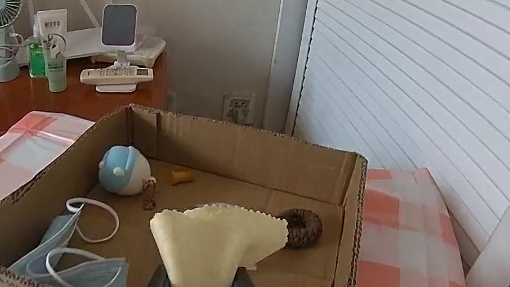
Input: width of the blue round toy? Give it in cm. Answer in JSON.
Output: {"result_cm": 4.9}
Input: The pale yellow cloth — depth? Give it in cm. Answer in JSON.
Output: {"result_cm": 14.3}
Input: i need the depth for the blue face mask
Give it in cm. Answer in JSON.
Output: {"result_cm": 27.4}
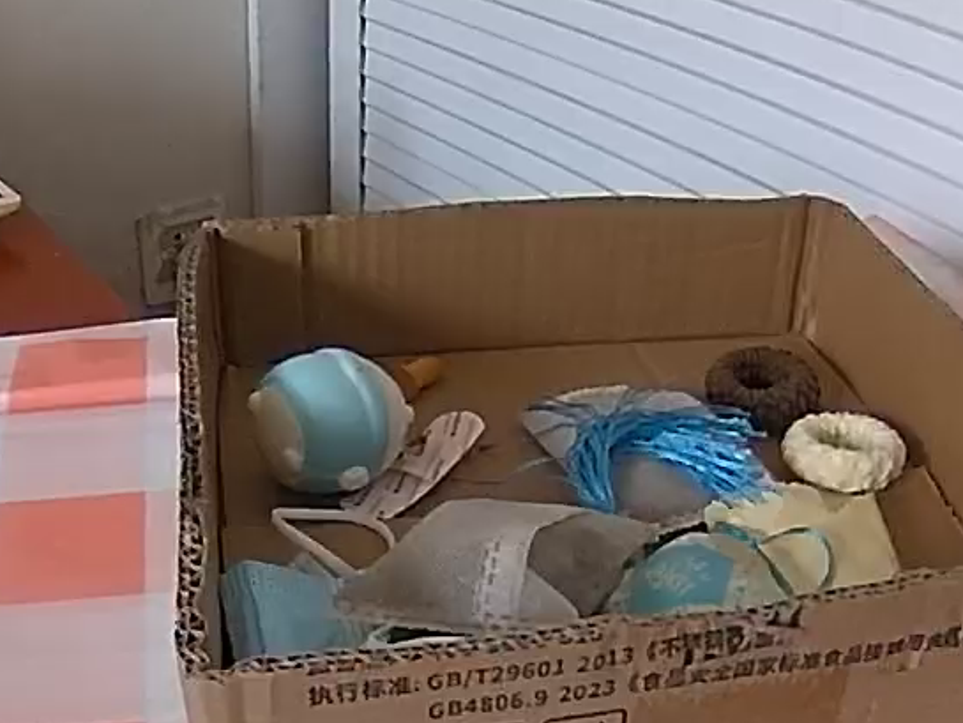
Input: The checked tablecloth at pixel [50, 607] — depth? Give it in cm. Answer in JSON.
Output: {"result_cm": 41.3}
Input: i need the depth for the pale yellow pouch
Give it in cm. Answer in JSON.
Output: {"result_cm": 38.0}
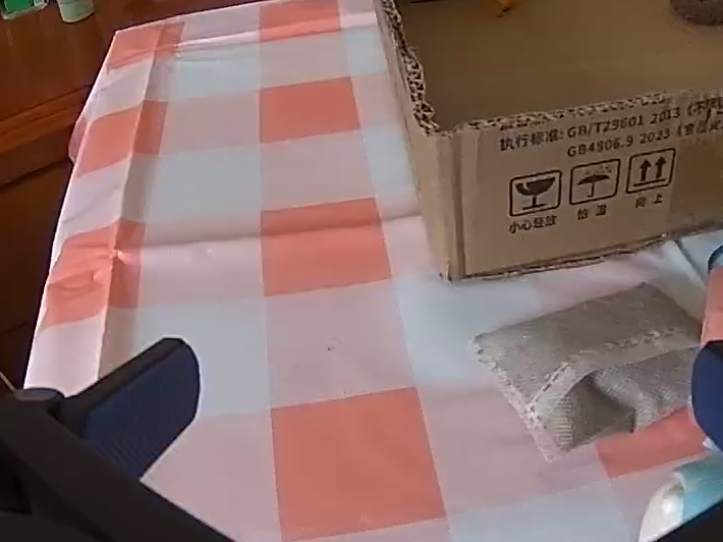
Input: The grey pouch — depth? Give it in cm. Answer in JSON.
Output: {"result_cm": 24.5}
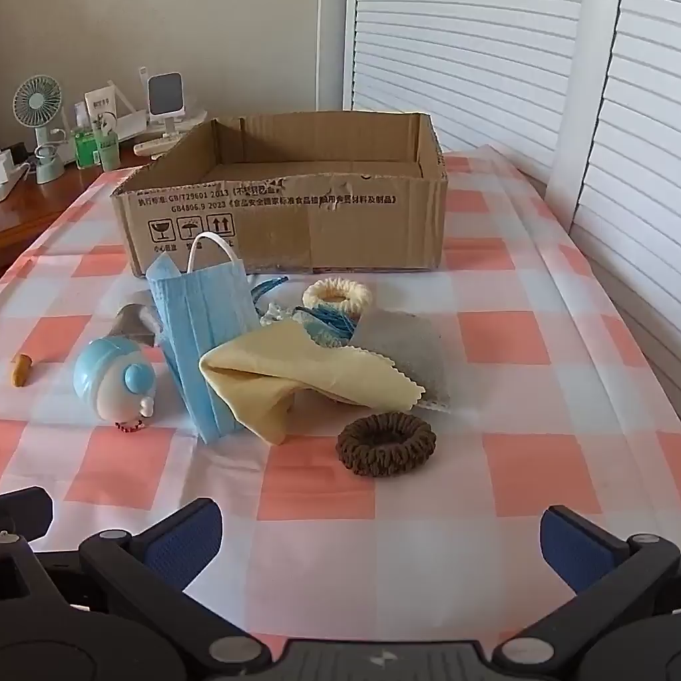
Input: The blue face mask — depth? Give it in cm. Answer in JSON.
Output: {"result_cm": 22.6}
